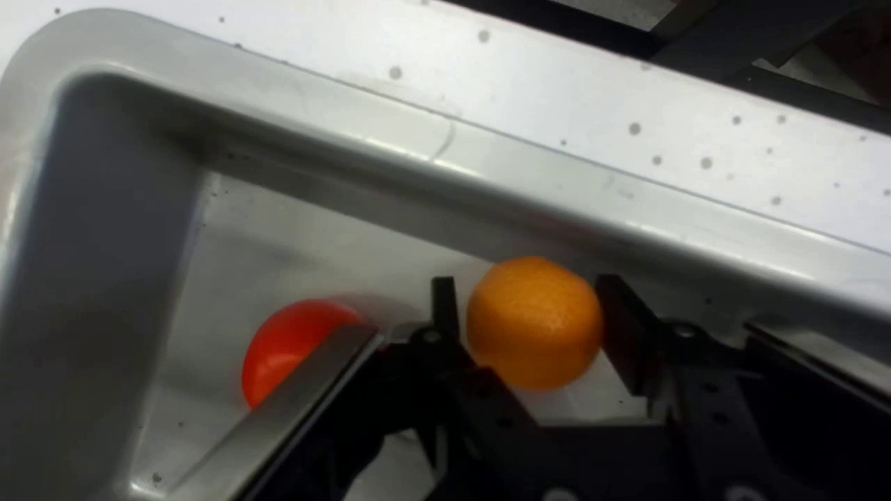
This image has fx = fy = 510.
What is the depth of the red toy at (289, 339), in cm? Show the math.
Actual size ≈ 3.8 cm
Edges: (241, 378), (337, 302)
Apparent size = √((337 − 241)² + (378 − 302)²) = 122 px
Depth = focal length × actual size / apparent size = 510 × 3.8 / 122 = 15.9 cm
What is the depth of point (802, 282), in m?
0.119
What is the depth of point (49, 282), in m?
0.141
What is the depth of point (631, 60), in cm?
11.7
